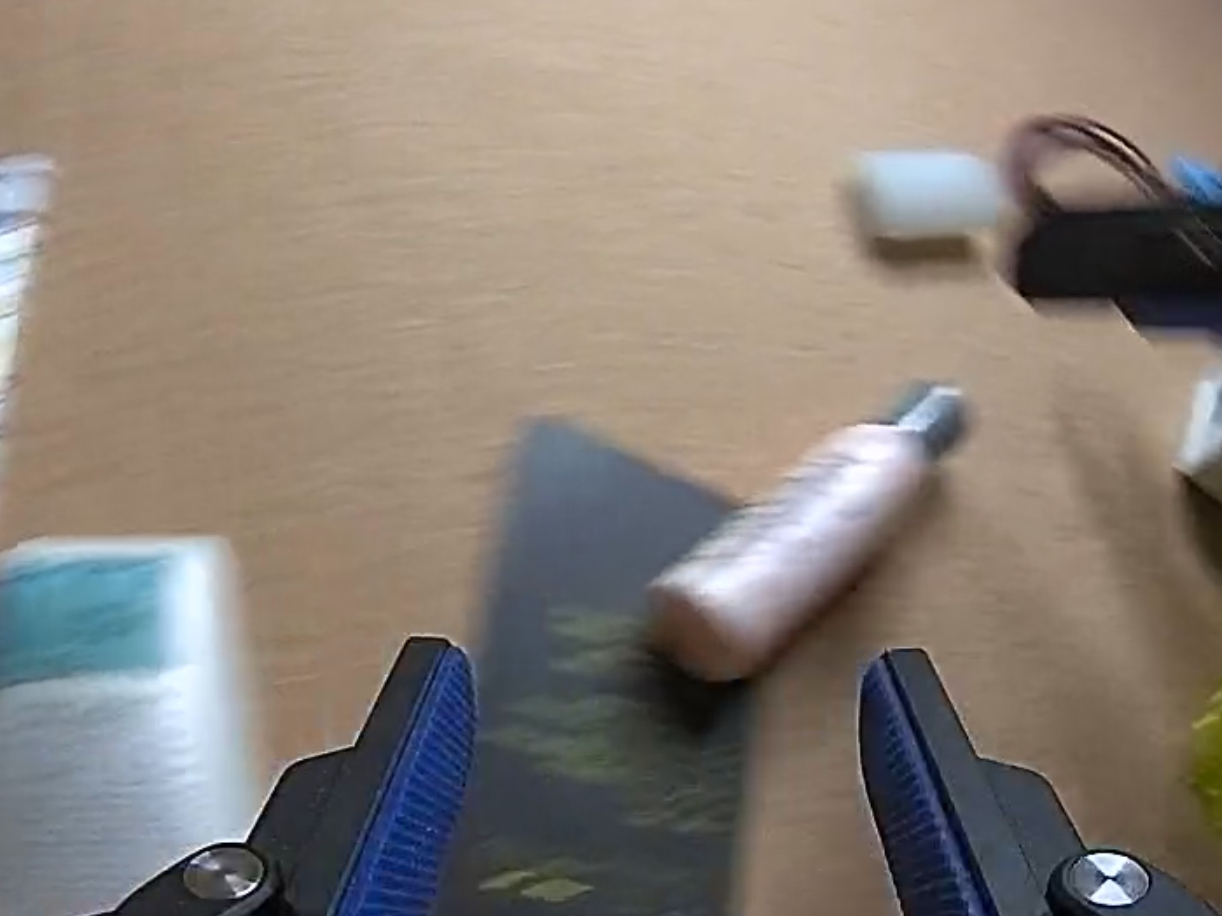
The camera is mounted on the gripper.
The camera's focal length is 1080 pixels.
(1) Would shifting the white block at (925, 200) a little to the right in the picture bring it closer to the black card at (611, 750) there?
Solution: No
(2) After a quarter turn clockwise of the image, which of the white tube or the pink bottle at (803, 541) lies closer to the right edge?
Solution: The pink bottle
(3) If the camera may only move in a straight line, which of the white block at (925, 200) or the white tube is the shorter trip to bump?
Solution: The white tube
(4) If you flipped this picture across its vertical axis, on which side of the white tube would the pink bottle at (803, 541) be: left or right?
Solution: Left
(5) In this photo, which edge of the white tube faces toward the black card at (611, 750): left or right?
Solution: Right
